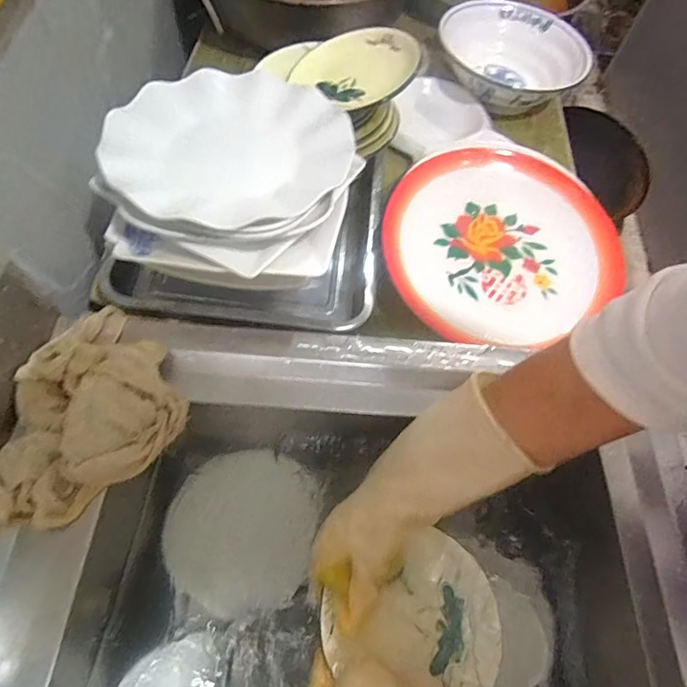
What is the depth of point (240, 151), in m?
0.406
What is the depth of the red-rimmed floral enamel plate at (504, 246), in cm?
52.0
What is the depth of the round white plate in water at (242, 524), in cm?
45.3
